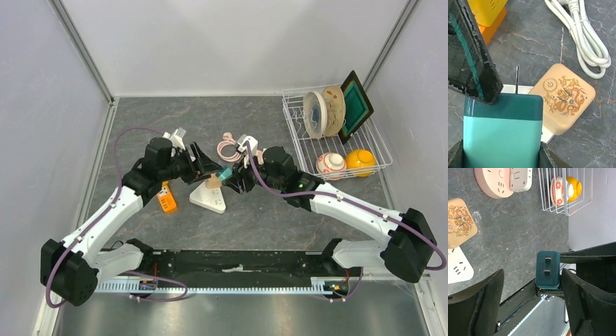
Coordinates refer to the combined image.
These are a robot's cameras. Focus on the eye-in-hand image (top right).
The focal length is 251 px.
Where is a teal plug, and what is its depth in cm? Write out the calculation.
Pixel: (503, 135)
Edges: (463, 132), (541, 137)
Apparent size = √((541 - 463)² + (137 - 132)²) = 78 px
True size ≈ 4.0 cm
Depth = focal length · true size / apparent size = 251 · 4.0 / 78 = 12.9 cm
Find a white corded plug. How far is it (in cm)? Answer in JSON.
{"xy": [577, 15], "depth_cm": 36.0}
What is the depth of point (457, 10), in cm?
10.8
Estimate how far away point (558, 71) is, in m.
0.27
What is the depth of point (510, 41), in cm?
40.5
